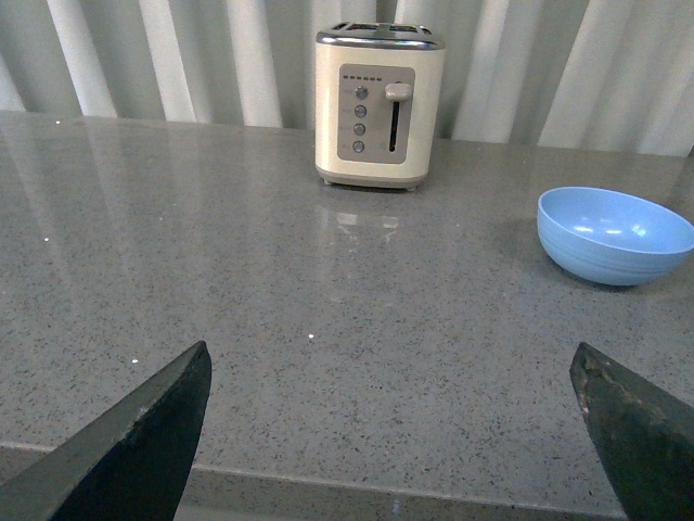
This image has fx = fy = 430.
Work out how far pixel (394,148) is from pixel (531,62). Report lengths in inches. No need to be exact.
15 in.
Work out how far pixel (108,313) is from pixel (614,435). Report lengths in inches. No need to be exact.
14 in.
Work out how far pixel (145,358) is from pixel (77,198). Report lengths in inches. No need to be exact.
13 in.
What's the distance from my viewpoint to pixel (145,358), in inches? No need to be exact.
12 in.
